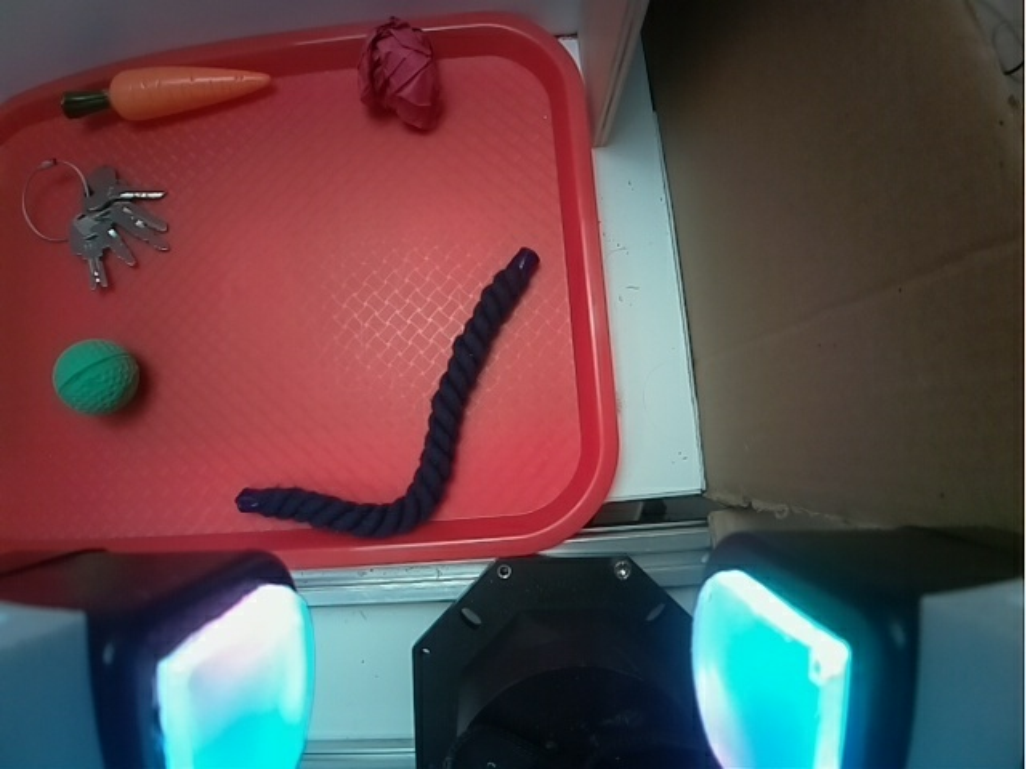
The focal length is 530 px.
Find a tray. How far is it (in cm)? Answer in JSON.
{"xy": [590, 319], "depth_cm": 28.1}
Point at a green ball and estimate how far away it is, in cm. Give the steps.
Location: (96, 375)
Opposite edges: (96, 340), (96, 415)
Apparent size = 415 − 340 = 75 px
True size ≈ 3.9 cm
Depth = focal length × true size ÷ apparent size = 530 × 3.9 ÷ 75 = 27.6 cm
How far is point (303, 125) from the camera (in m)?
0.31
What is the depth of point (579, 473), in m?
0.28
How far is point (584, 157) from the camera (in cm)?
29.3
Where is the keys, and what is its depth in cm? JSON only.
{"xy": [103, 225], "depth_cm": 30.1}
